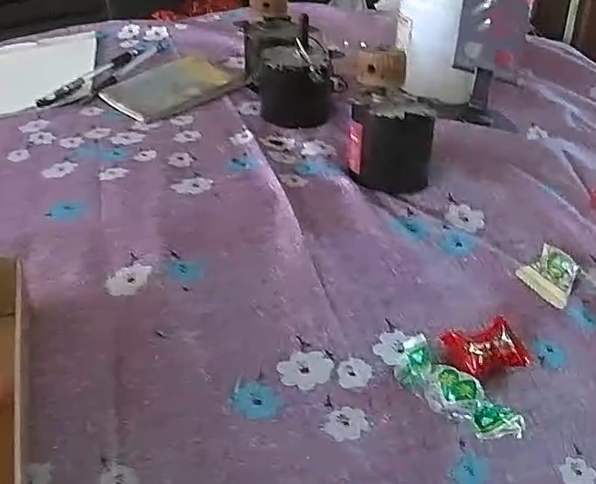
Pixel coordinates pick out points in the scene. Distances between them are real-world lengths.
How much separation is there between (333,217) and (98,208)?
0.496 feet

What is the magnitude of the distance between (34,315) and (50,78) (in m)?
0.336

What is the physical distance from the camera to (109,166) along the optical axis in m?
0.395

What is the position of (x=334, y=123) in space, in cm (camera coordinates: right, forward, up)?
(3.2, 45.6, 9.8)

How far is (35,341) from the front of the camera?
264 mm

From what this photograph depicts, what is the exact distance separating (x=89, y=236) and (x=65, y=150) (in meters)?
0.126

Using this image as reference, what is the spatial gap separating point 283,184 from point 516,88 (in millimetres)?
318

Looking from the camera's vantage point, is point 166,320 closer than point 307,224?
Yes

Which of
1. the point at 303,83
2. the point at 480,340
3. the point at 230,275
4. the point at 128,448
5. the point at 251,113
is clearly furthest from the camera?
the point at 251,113

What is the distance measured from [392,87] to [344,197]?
0.265 feet

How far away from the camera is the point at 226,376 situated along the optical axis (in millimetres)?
258

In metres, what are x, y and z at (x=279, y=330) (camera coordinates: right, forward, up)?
(-0.009, 0.282, -0.045)

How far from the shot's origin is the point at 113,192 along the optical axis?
365 mm

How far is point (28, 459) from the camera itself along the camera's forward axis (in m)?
0.212

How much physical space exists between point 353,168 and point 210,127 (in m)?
0.129

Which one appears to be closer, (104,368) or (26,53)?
(104,368)

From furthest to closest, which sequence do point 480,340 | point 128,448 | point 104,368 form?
1. point 480,340
2. point 104,368
3. point 128,448

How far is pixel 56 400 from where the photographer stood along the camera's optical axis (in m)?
0.239

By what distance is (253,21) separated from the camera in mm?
495

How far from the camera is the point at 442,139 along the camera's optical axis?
42.9 centimetres

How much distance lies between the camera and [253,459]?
22.6 centimetres

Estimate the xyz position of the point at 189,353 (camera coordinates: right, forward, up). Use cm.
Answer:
(-5.3, 26.6, -5.4)

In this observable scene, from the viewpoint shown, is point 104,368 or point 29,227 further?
point 29,227
